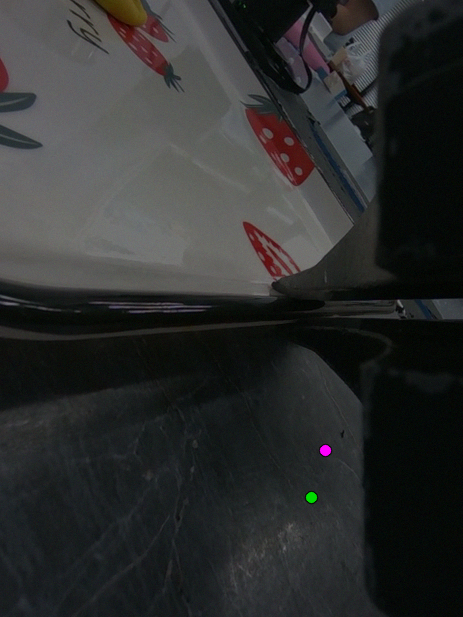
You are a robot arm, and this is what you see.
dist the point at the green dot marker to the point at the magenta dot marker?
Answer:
about 2.0 centimetres
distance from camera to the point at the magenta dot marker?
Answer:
about 12.7 centimetres
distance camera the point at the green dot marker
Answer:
about 11.0 centimetres
